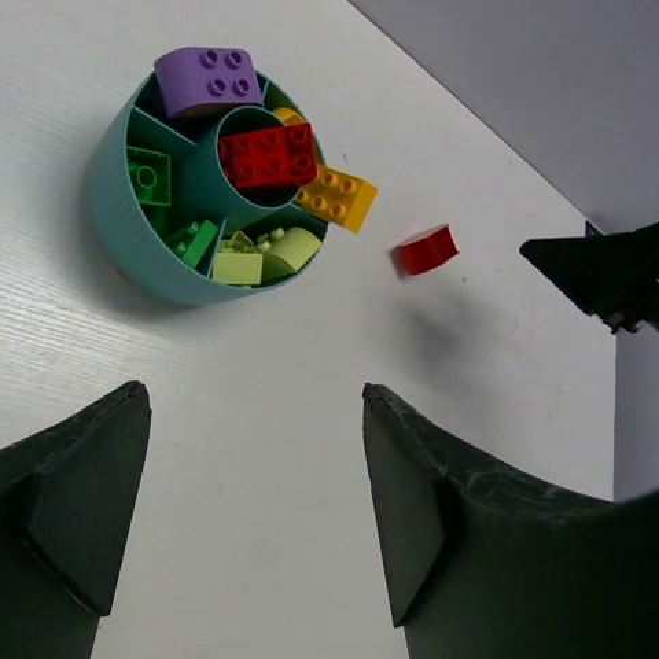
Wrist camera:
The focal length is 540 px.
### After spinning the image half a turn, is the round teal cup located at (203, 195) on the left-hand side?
no

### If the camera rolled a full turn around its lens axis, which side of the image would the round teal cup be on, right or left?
left

